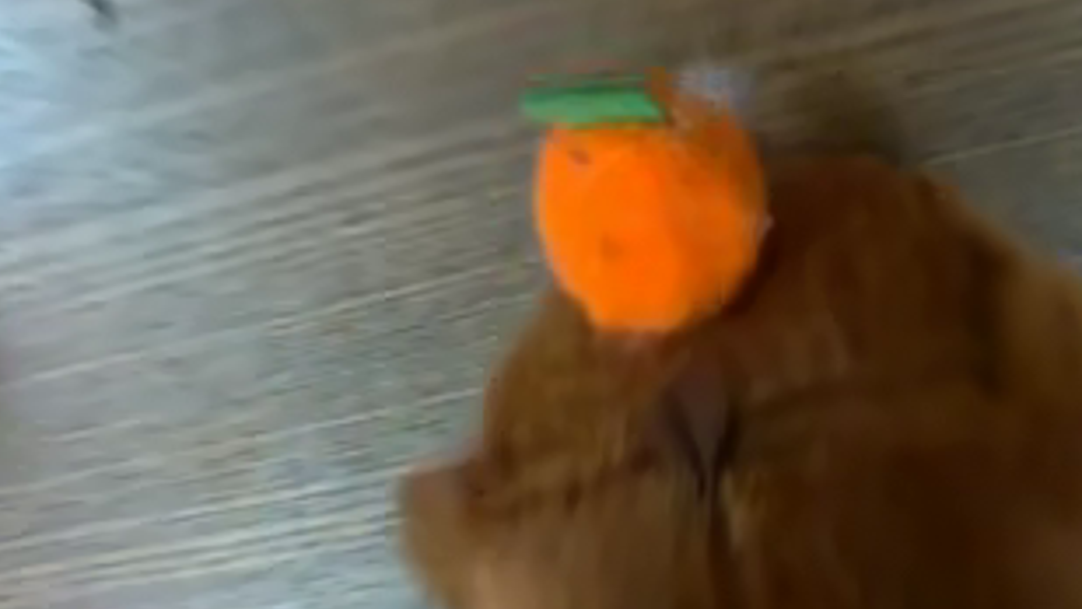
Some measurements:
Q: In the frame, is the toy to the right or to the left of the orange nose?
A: Right
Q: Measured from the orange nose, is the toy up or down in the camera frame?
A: Down
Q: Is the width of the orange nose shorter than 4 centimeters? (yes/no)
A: Yes
